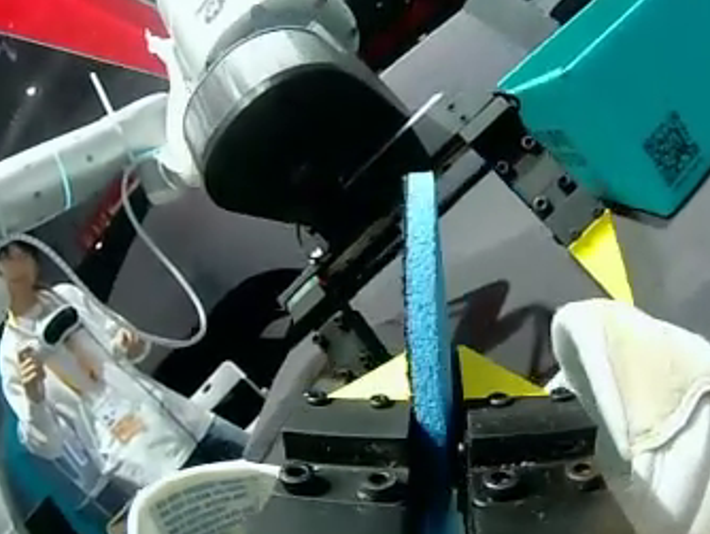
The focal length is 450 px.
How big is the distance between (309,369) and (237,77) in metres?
0.713

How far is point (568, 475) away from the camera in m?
0.068

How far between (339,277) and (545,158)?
101 mm

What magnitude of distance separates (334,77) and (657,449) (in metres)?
0.141

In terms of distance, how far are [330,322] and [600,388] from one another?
0.419 feet

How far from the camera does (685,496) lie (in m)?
0.071

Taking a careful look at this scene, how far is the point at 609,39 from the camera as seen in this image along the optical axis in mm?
241

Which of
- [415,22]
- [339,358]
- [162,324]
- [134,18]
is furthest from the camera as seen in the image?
[134,18]

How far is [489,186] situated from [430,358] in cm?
76.7

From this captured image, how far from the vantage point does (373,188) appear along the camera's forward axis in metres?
0.186

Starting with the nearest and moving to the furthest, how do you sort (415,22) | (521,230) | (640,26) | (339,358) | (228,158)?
(228,158) < (339,358) < (640,26) < (521,230) < (415,22)

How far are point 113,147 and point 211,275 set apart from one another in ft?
7.130

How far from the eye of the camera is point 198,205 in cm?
270.3

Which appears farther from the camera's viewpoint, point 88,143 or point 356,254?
point 88,143

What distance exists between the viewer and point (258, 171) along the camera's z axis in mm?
155

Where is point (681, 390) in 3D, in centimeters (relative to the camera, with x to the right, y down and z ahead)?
(7.0, 3.1, 7.9)

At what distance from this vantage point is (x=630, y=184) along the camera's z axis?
0.963 ft

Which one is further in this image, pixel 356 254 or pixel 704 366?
pixel 356 254

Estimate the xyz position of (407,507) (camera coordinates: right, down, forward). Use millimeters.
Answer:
(7, 42, 70)

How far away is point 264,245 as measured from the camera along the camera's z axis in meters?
2.663

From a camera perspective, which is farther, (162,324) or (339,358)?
(162,324)

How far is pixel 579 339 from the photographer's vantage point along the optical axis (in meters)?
0.100

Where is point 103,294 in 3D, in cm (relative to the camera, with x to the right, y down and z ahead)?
(-179.5, 26.5, 285.4)
